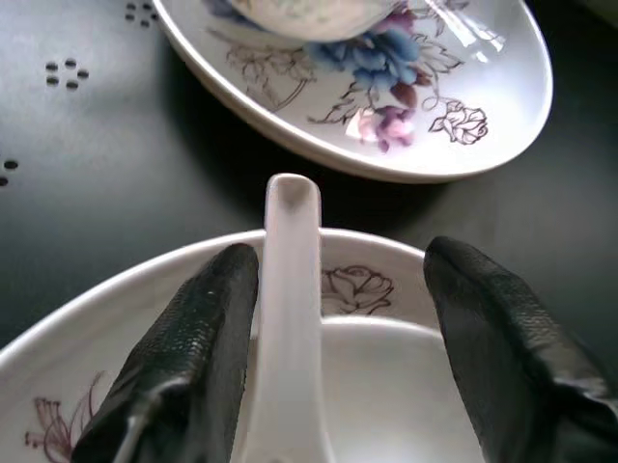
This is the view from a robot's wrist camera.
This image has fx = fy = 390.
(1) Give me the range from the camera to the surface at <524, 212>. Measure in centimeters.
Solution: 21.1 centimeters
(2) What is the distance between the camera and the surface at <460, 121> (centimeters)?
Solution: 20.8 centimeters
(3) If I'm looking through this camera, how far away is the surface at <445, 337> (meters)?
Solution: 0.093 meters
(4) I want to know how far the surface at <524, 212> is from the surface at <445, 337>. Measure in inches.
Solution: 5.9 inches
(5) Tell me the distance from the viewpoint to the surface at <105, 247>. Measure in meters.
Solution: 0.139 meters
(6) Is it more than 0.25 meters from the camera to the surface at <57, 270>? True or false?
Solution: False
